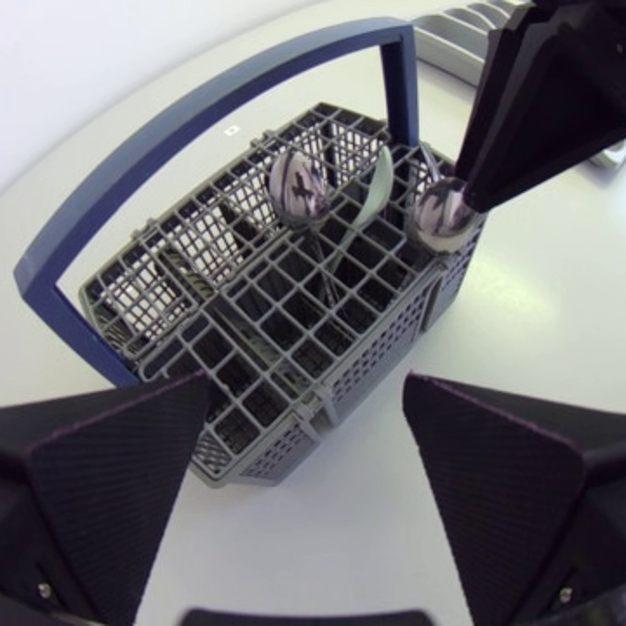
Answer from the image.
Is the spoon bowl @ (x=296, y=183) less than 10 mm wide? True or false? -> false
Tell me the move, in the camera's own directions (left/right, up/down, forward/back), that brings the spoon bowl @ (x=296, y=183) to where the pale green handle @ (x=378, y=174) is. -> right: 40 mm, up: 4 mm, back: 6 mm
